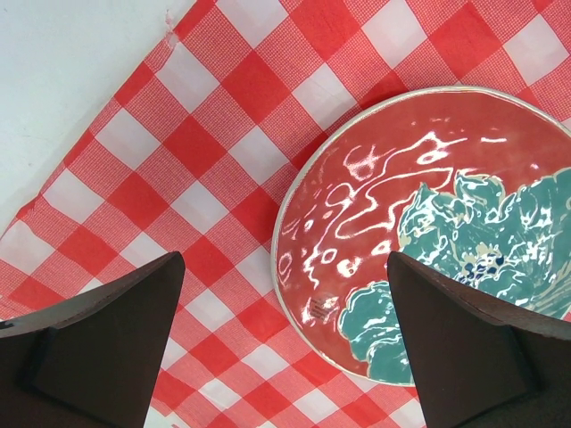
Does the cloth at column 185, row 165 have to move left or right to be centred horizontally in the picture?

right

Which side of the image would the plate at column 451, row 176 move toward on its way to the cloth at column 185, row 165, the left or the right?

left

